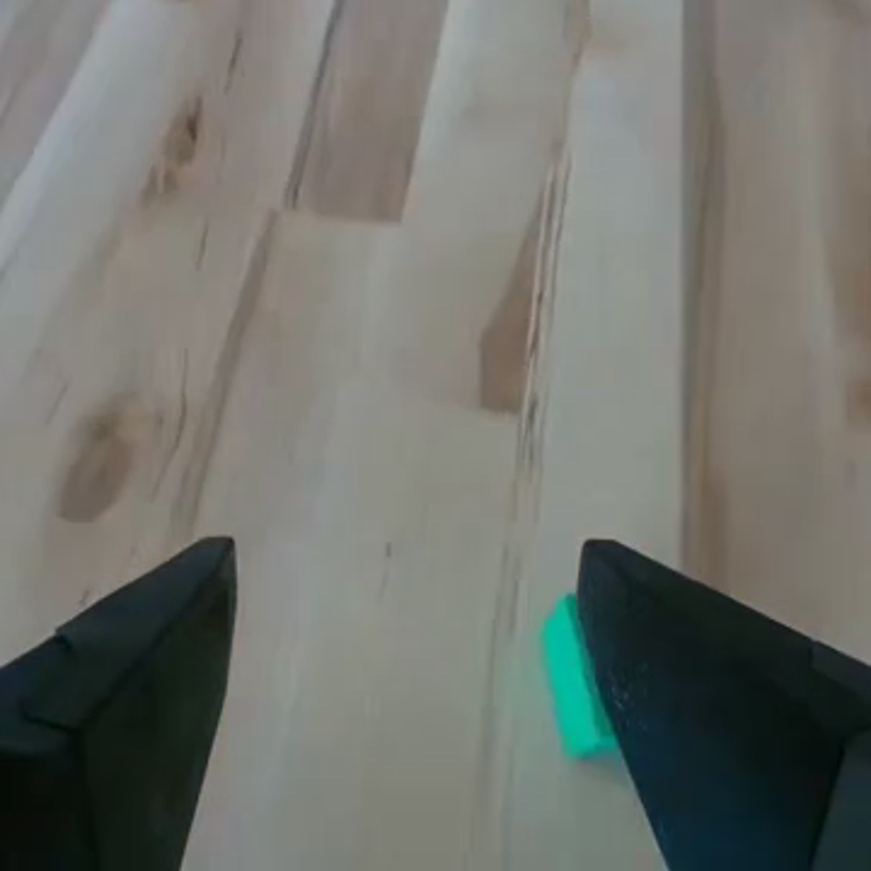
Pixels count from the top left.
Q1. Which way must you shift to be aligned with the green block: left or right? Tell me briefly.
A1. I'm going with right.

